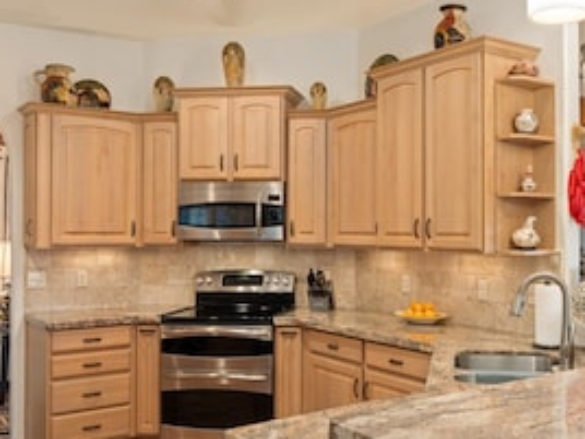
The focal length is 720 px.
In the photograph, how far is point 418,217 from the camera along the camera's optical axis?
404cm

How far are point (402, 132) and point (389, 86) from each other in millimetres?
319

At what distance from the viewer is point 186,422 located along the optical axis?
477cm

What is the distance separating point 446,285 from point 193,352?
1.70m

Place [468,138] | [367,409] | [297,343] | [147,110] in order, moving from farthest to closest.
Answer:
[147,110], [297,343], [468,138], [367,409]

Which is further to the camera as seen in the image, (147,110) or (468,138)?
(147,110)

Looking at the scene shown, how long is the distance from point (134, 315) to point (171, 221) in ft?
2.34

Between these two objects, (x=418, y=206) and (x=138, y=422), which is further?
(x=138, y=422)

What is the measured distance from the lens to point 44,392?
4654 millimetres

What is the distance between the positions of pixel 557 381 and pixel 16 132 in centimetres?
438

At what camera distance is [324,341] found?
445 centimetres

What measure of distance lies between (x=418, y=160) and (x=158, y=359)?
7.16 feet

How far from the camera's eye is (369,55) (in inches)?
200

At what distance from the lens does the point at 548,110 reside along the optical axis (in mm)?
3704

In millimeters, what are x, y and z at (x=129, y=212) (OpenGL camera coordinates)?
(-1104, 39, -5183)

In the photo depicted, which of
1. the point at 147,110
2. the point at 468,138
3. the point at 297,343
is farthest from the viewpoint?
the point at 147,110

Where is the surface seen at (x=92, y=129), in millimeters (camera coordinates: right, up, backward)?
(-1317, 595, -5075)

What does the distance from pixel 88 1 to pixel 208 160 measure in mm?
1222

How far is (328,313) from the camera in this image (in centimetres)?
490

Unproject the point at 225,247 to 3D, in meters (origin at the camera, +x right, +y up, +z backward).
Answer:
(-0.48, -0.22, -5.50)

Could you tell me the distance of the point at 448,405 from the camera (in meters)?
1.52

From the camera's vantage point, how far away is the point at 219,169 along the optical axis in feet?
16.6

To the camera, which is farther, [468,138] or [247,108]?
[247,108]
